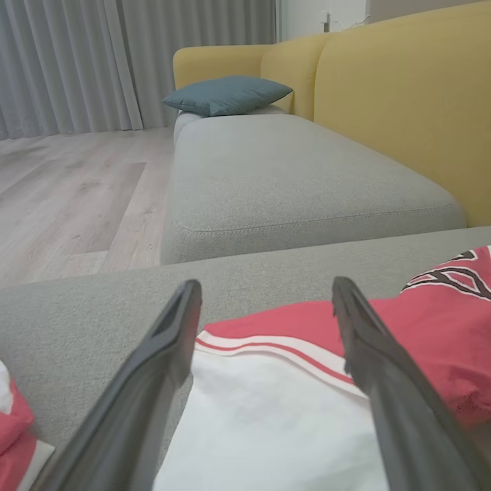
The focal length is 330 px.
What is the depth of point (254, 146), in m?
0.869
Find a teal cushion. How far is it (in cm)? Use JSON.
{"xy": [226, 94], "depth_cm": 150.6}
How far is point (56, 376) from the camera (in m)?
0.233
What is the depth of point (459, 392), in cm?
15.2
